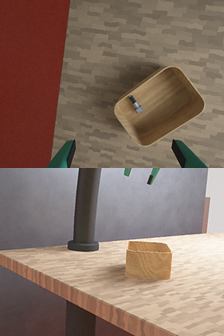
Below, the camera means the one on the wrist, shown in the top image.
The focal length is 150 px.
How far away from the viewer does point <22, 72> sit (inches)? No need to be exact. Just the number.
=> 44
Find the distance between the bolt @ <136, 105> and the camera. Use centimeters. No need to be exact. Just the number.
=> 29
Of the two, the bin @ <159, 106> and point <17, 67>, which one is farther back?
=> point <17, 67>
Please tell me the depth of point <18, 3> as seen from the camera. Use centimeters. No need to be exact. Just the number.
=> 106
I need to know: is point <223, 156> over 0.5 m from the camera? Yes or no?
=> No.
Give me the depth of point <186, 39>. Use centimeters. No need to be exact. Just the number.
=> 27
